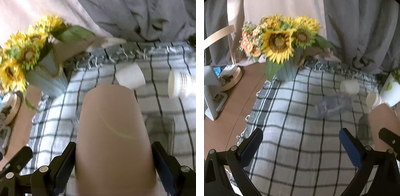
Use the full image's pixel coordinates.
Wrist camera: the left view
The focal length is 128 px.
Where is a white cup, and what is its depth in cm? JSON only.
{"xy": [131, 77], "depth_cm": 31.6}
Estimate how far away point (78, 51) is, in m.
0.458
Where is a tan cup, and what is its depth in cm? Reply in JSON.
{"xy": [114, 146], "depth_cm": 8.1}
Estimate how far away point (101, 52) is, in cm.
45.0
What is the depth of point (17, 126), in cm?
43.3
